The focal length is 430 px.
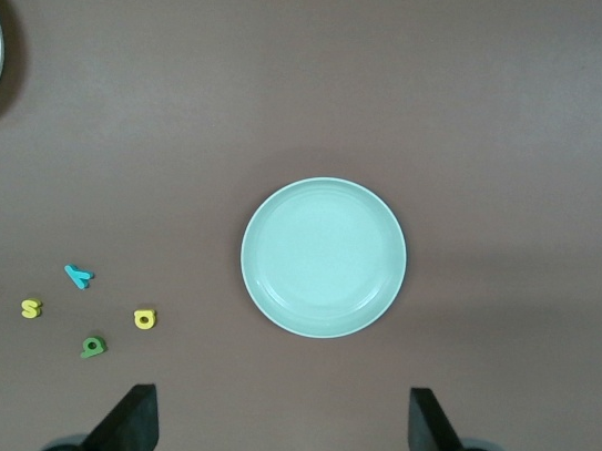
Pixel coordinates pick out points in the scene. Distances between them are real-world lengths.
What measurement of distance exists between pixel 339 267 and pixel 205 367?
0.23 meters

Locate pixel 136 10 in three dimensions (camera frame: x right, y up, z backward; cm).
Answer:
(-18.9, 24.8, -50.6)

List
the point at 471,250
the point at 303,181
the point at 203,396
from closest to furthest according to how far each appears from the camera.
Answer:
the point at 303,181
the point at 471,250
the point at 203,396

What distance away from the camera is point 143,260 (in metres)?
0.55

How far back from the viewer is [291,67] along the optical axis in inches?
19.98

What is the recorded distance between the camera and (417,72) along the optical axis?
50.2cm

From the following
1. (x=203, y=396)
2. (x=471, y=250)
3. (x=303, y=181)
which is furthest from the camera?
(x=203, y=396)

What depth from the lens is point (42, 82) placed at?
0.52m

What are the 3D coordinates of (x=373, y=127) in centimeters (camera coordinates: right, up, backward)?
(8.6, 11.6, -51.4)

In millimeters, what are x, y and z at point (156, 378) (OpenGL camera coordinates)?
(-193, -206, -574)

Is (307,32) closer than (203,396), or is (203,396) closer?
(307,32)

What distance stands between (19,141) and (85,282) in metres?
0.19

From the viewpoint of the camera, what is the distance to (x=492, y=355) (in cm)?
54.9

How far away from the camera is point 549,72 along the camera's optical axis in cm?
49.6

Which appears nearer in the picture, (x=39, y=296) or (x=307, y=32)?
(x=307, y=32)

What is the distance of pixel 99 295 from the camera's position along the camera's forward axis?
0.56m

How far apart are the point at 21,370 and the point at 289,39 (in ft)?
1.82

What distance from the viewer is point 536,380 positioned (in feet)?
1.81

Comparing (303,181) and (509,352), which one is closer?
(303,181)

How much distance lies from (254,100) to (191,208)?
0.15 m

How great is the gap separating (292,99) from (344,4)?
0.395 feet

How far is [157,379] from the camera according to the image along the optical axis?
1.883 feet

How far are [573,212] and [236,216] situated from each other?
0.42 metres
